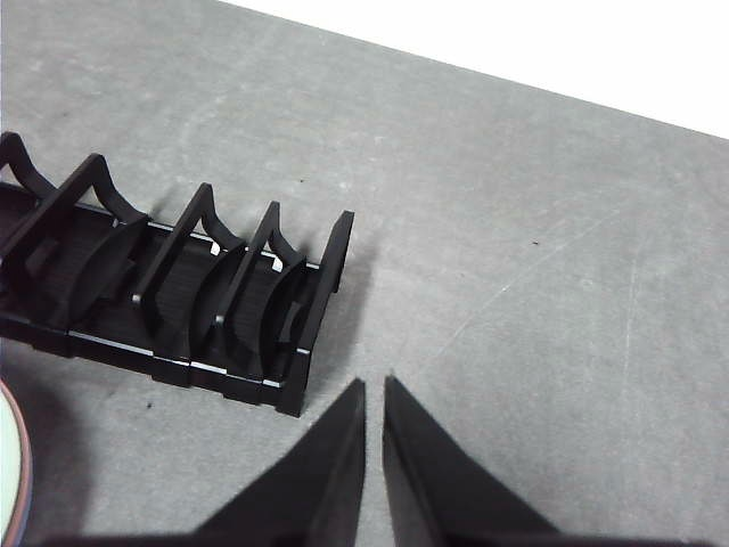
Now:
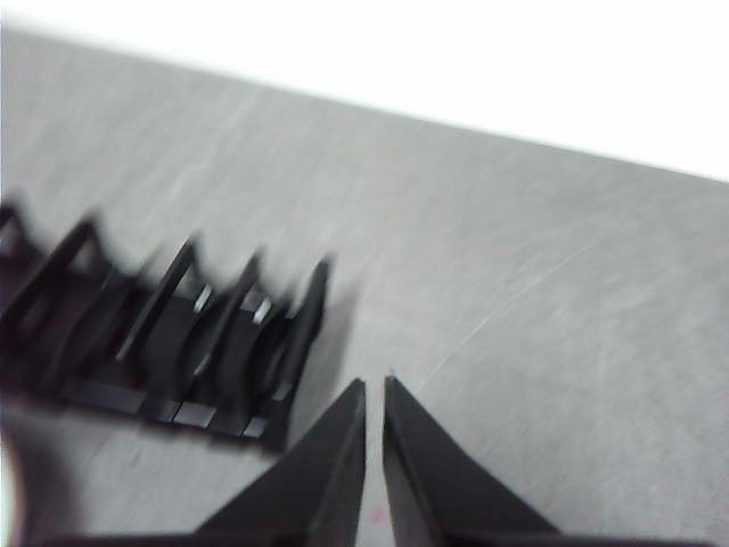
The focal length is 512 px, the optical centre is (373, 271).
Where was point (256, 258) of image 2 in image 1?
[276, 203]
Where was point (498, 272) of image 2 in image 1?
[525, 233]
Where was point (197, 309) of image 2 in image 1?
[215, 252]
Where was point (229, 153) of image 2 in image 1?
[246, 91]
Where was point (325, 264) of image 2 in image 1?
[350, 214]
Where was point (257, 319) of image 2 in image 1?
[277, 266]
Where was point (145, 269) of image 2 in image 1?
[157, 209]
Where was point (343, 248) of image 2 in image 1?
[363, 200]
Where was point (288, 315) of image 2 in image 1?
[308, 266]
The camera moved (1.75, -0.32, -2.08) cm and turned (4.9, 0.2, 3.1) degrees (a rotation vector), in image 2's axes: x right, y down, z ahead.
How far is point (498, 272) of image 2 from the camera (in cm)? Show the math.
Match in image 1: (525, 233)
Lens distortion: small
Corrected for the turn = (525, 233) rotated by (-4.9, -0.2, -3.1) degrees = (521, 269)
Parallax in x = 521 - 498 = 23 px
Pixels from centre = 521 - 373 = 148 px
Depth = (focal length * move right - pixels from centre * move ahead) / parallax = (512 * 1.75 - 148 * (-2.08)) / 23 = (896 - (-307.84)) / 23 = 1203.84 / 23 = 52.3 cm
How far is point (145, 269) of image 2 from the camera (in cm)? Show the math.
Match in image 1: (157, 209)
Lens distortion: small
Corrected for the turn = (157, 209) rotated by (-4.9, -0.2, -3.1) degrees = (154, 265)
Parallax in x = 154 - 145 = 9 px, too small to triangulate
Depth ~ 44.5 cm
